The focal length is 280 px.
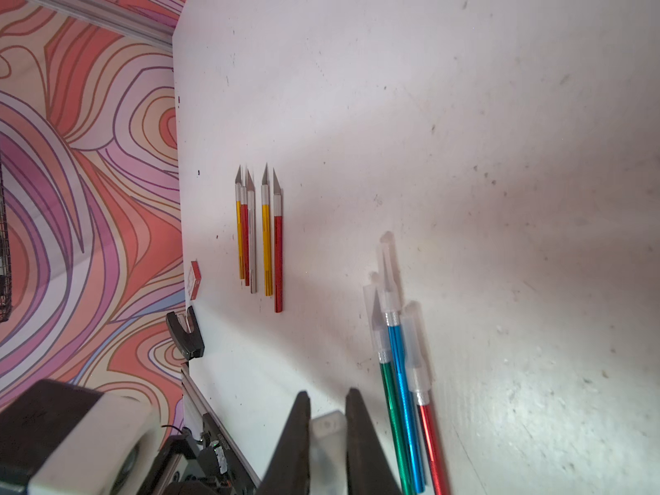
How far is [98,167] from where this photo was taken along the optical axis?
58.3 centimetres

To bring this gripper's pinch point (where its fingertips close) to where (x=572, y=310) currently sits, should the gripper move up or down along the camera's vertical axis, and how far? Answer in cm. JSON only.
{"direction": "up", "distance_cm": 2.6}

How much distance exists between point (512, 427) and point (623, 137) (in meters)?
0.123

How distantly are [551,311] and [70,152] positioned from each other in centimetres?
78.1

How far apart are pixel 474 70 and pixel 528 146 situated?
0.150ft

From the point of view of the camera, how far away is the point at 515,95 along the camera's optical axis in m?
0.124

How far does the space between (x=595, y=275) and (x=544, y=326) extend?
2.8 cm

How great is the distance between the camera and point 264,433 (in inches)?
13.38

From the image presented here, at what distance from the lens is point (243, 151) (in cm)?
34.9

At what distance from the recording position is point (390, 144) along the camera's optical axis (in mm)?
177

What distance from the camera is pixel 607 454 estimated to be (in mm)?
107

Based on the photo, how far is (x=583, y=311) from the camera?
0.361 feet

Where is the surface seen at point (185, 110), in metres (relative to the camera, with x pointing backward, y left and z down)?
(-0.552, 0.288, -0.255)

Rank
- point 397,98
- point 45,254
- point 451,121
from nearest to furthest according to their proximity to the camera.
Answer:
point 451,121 < point 397,98 < point 45,254

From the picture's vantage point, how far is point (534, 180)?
120 millimetres

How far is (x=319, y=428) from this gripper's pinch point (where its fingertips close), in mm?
13

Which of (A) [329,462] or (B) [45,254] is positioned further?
(B) [45,254]

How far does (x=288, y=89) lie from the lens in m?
0.265

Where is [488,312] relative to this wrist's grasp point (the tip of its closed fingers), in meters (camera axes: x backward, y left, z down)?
(-0.042, -0.078, -0.020)

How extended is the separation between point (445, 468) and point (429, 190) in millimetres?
150

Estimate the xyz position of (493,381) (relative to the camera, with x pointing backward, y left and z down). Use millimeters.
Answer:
(-137, -81, 62)

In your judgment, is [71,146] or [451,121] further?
[71,146]

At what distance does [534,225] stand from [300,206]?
0.183m

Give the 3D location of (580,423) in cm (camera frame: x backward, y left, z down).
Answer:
(-11.3, -10.2, 6.7)

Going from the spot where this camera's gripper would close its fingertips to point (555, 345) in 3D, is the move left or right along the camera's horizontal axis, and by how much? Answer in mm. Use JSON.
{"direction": "right", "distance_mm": 95}

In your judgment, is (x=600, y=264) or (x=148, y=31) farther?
(x=148, y=31)

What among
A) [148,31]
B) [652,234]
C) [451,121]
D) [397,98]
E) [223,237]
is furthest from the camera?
[148,31]
